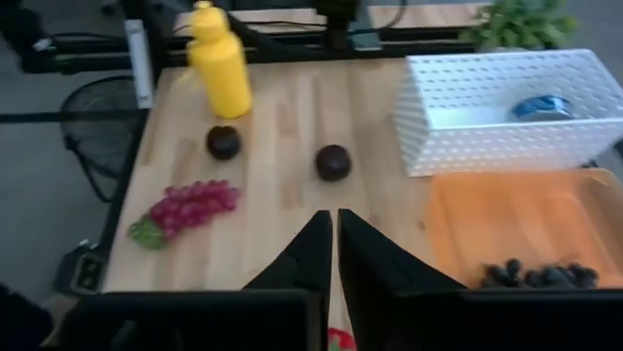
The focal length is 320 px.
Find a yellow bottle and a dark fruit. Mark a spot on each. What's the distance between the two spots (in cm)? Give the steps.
Yellow bottle: pixel (215, 48), depth ≈ 45.9 cm
Dark fruit: pixel (224, 141), depth ≈ 49.1 cm
Difference across the image ≈ 13.3 cm
Depth difference = 49.1 - 45.9 = 3.2 cm
Straight-line distance = √(difference across the image² + depth difference²) = √(13.3² + 3.2²) = 13.7 cm
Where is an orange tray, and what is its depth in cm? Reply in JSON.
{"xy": [541, 217], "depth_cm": 46.6}
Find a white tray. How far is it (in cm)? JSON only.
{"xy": [461, 135], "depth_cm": 41.4}
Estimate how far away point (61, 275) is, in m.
0.38
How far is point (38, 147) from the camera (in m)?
1.60
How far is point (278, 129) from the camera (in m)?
0.56
